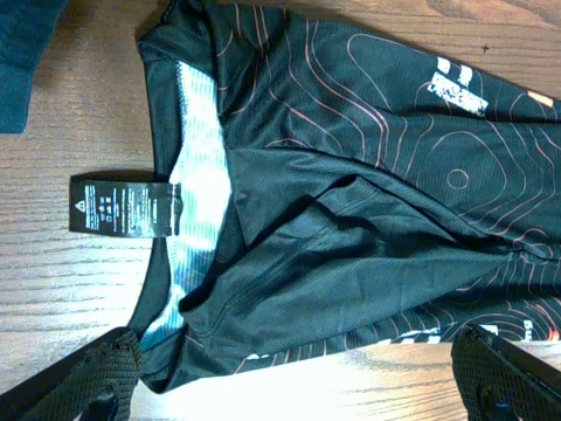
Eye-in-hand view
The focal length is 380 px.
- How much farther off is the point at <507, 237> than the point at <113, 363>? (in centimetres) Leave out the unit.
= 18.7
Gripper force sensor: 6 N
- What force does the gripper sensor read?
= 6 N
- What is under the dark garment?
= A wooden surface
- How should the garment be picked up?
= Pinch a raised fold of the fabric gently and lift slowly so it doesn't snag.
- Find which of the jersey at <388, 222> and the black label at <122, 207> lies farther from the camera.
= jersey
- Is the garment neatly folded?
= No, it is crumpled and loosely spread out.
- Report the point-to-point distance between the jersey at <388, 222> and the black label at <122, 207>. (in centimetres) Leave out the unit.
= 15.9
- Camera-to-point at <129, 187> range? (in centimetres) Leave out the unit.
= 20.2
